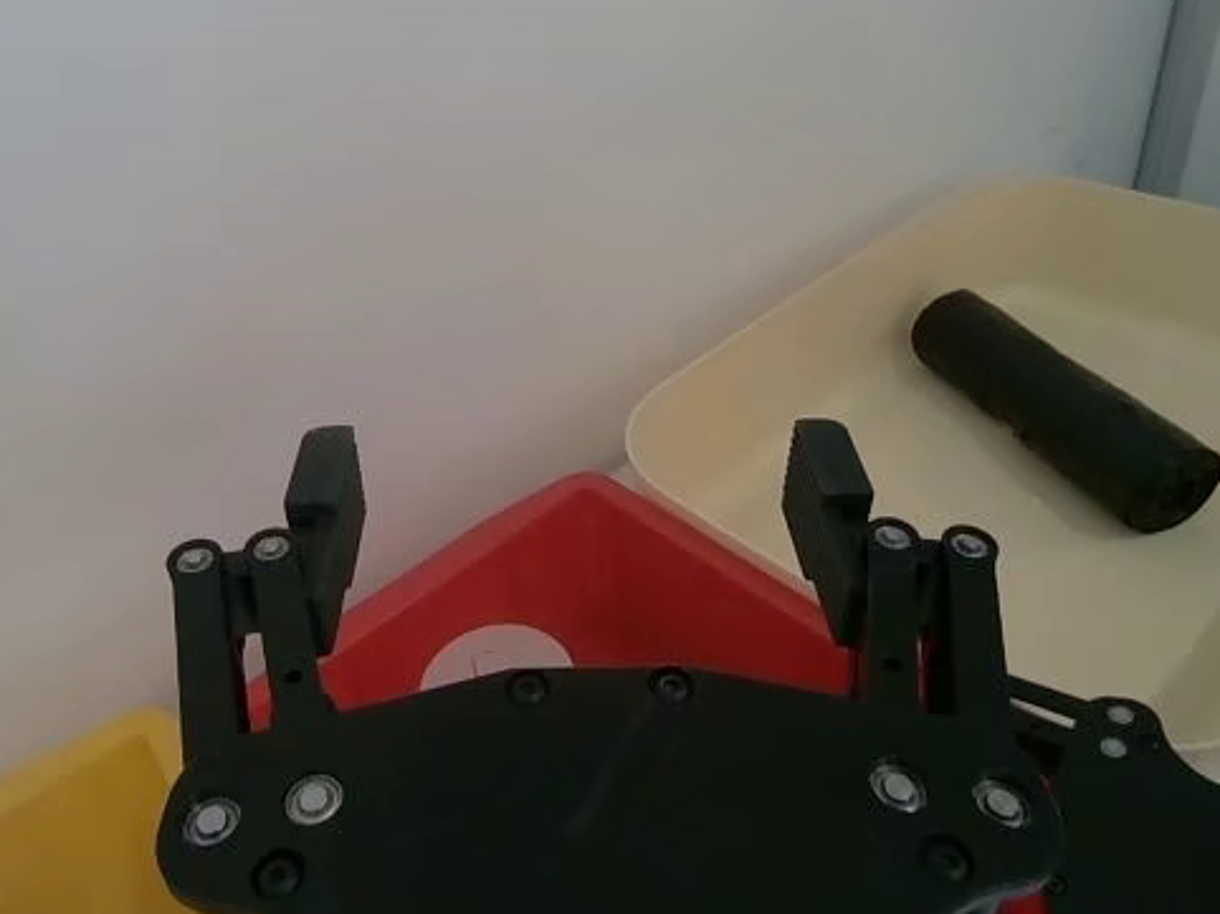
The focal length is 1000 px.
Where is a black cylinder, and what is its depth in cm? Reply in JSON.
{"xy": [1142, 469], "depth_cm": 42.4}
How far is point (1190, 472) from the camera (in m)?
0.42
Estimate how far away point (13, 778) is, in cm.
31.1
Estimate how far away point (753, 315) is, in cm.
54.1
